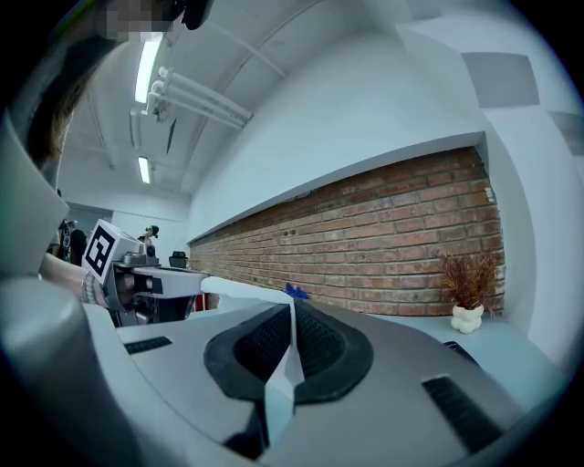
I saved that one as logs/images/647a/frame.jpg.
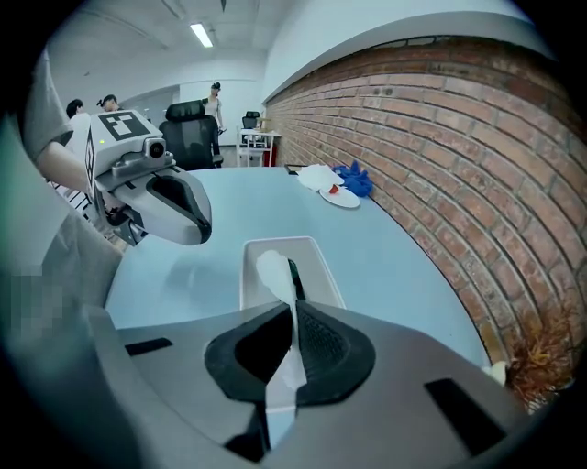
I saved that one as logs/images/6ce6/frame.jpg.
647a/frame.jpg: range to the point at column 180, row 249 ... 3.4 m
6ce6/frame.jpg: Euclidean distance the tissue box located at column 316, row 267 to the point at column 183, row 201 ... 0.2 m
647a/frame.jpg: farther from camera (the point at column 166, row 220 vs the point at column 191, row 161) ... The point at column 166, row 220
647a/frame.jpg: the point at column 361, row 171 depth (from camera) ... 0.6 m
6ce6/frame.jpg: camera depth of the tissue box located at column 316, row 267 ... 0.2 m
